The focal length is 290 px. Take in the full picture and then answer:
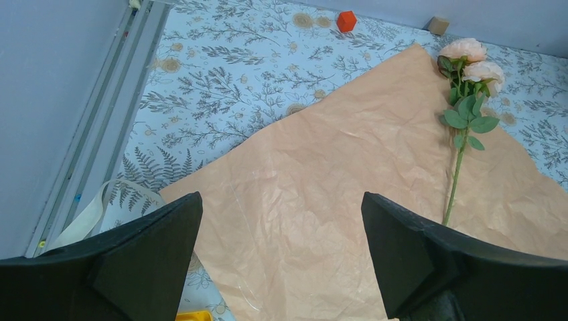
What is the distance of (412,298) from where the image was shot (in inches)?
3.56

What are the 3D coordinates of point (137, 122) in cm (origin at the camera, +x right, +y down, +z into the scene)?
(-21.6, -5.9, 41.8)

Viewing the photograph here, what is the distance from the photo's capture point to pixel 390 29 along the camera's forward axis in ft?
1.850

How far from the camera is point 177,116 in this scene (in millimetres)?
431

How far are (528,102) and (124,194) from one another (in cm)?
72.4

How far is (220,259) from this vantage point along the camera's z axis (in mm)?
363

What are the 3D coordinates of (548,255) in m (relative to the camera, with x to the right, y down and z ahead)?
(0.398, 0.141, 0.432)

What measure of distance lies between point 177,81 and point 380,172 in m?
0.346

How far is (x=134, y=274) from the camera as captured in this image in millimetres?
84

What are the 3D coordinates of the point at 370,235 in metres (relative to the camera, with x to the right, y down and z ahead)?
(0.039, 0.034, 0.134)

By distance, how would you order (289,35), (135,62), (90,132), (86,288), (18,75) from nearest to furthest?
(86,288)
(18,75)
(90,132)
(135,62)
(289,35)

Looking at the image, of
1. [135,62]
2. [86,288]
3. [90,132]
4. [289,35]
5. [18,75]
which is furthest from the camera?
[289,35]

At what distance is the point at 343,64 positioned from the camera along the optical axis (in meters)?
0.514

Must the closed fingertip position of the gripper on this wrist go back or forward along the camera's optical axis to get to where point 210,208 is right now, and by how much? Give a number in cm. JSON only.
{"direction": "forward", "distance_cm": 23.0}

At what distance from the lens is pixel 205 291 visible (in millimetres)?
353

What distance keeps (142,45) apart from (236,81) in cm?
17.0

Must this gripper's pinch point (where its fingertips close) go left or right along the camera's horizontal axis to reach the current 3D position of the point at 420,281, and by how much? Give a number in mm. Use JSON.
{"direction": "right", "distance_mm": 42}

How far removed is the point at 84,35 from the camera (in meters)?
0.429

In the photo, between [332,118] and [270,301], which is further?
[332,118]

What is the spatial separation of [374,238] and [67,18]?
19.08 inches

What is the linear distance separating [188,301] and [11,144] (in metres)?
0.278

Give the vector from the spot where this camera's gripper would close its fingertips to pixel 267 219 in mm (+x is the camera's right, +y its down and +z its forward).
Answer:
(-22, 58, 238)

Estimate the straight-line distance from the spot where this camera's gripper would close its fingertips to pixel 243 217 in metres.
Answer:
0.246

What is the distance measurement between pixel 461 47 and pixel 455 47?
0.036 ft

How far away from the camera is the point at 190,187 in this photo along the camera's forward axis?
1.257 ft

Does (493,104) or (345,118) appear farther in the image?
(493,104)
